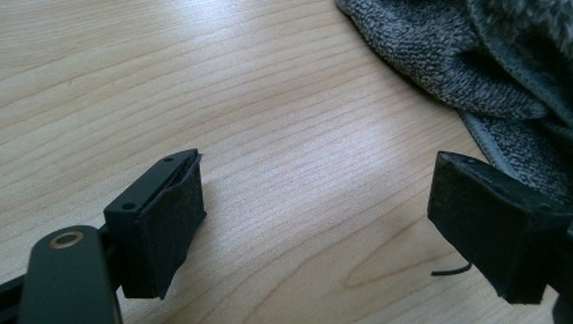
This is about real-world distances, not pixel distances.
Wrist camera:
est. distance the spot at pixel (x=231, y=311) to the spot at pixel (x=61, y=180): 75 mm.
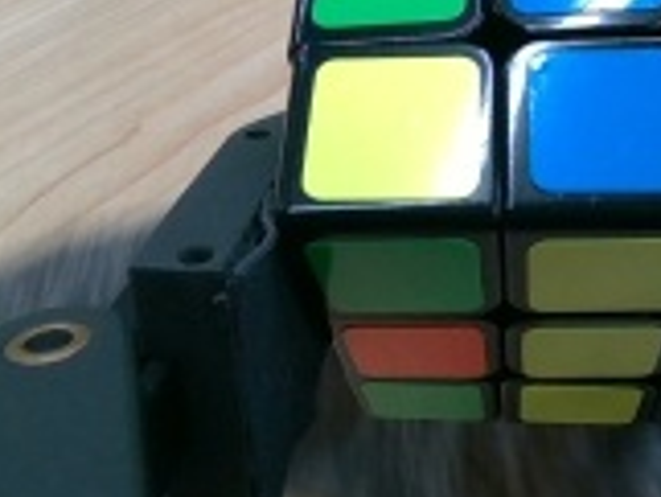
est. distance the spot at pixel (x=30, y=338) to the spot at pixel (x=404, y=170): 32 mm.
